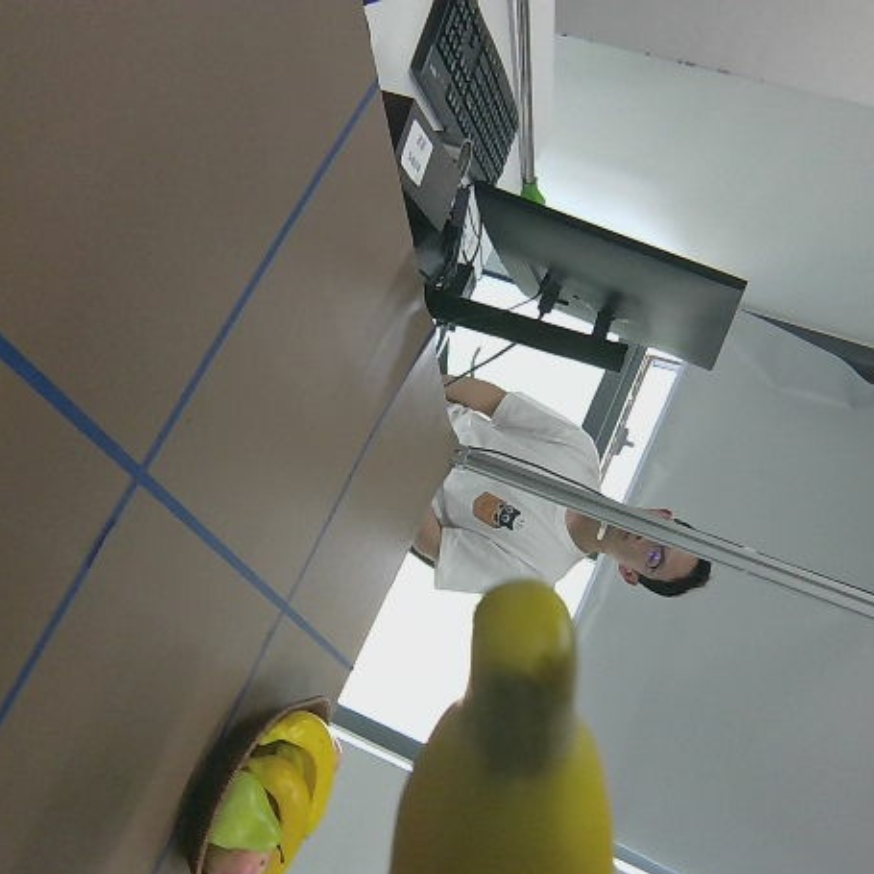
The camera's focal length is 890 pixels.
Query: What's the distance to the green fruit located at (244, 825) from the camera position?
Result: 0.942 meters.
Query: Grasp planning: width of the green fruit located at (244, 825)?
Result: 0.073 meters.
